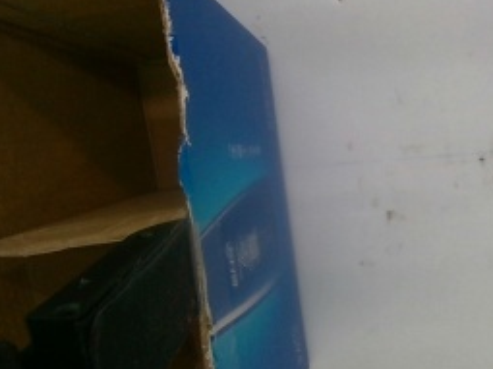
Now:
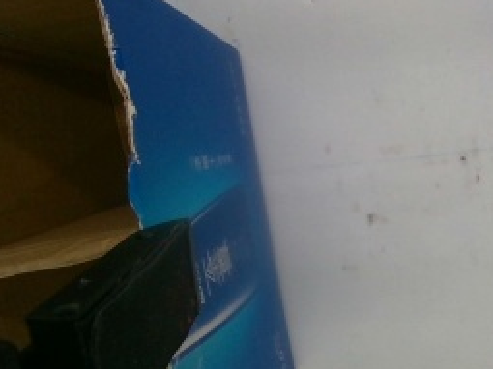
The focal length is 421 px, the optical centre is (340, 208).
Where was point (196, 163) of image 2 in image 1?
[232, 151]
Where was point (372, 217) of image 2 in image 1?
[390, 214]
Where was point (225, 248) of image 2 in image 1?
[254, 236]
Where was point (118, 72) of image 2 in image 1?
[174, 57]
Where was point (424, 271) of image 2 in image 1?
[440, 268]
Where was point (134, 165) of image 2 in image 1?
[185, 146]
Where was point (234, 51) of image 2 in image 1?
[263, 47]
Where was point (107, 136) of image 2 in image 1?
[135, 126]
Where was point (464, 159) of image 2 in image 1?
[483, 160]
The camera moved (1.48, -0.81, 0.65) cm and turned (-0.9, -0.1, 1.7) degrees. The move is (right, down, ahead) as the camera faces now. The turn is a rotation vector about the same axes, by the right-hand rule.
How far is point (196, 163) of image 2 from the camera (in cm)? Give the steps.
Same point in image 1: (232, 151)
Lens distortion: small
Without the rotation = (232, 151) rotated by (0.9, 0.1, -1.7) degrees = (231, 148)
Disparity in x = 231 - 196 = 35 px
Pixels from centre = 231 - 340 = -109 px
Depth = (focal length · move right - pixels from centre · move ahead) / disparity = (421 · 1.48 - (-109) · 0.65) / 35 = (623.08 - (-70.85)) / 35 = 693.93 / 35 = 19.8 cm
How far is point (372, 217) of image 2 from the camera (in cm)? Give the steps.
Same point in image 1: (390, 214)
Lens distortion: small
Without the rotation = (390, 214) rotated by (0.9, 0.1, -1.7) degrees = (391, 206)
Disparity in x = 391 - 372 = 19 px
Pixels from centre = 391 - 340 = 51 px
Depth = (focal length · move right - pixels from centre · move ahead) / disparity = (421 · 1.48 - 51 · 0.65) / 19 = (623.08 - 33.15) / 19 = 589.93 / 19 = 31.0 cm
